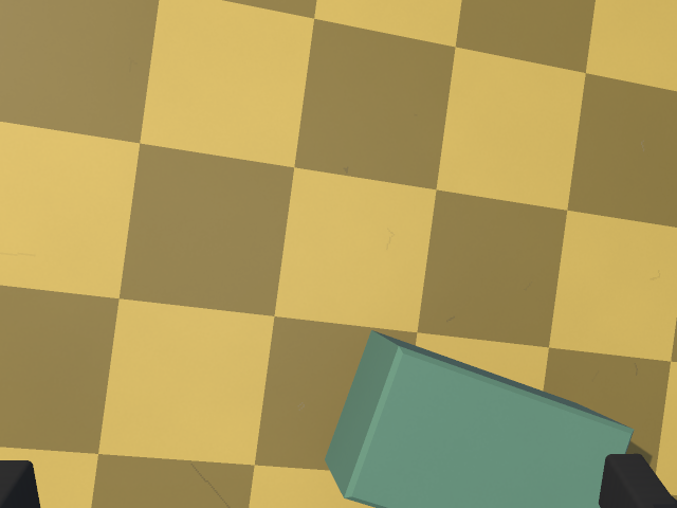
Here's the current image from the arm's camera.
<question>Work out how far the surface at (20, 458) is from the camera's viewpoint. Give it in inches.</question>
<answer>7 inches</answer>
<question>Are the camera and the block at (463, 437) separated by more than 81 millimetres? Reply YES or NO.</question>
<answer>YES</answer>
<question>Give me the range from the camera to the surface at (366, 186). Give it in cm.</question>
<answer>18 centimetres</answer>
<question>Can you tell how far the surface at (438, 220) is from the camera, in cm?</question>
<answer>19 centimetres</answer>
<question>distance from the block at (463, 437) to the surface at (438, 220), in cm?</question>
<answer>6 centimetres</answer>
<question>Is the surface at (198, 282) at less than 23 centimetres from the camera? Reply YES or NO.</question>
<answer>YES</answer>
